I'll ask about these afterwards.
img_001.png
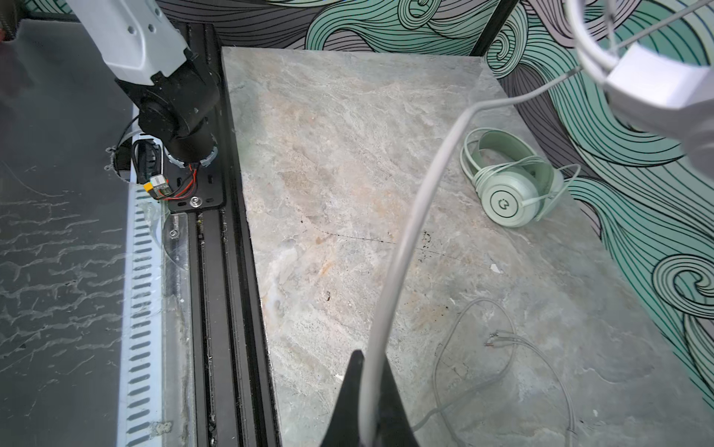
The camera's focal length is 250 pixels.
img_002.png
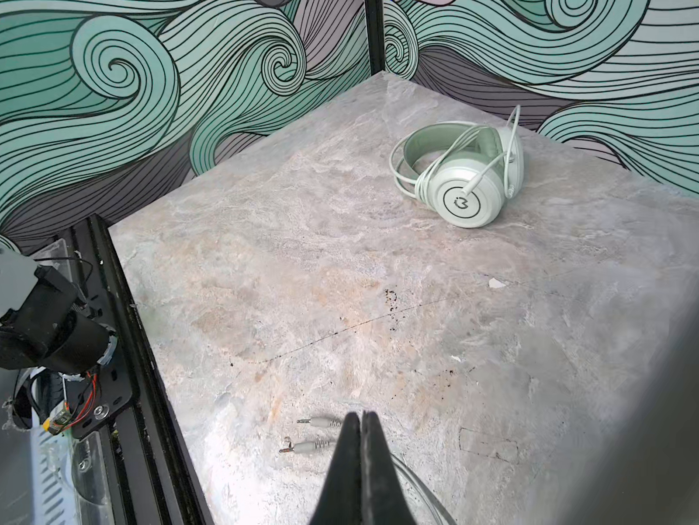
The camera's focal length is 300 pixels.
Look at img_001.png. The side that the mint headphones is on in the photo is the right.
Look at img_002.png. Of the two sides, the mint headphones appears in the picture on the right.
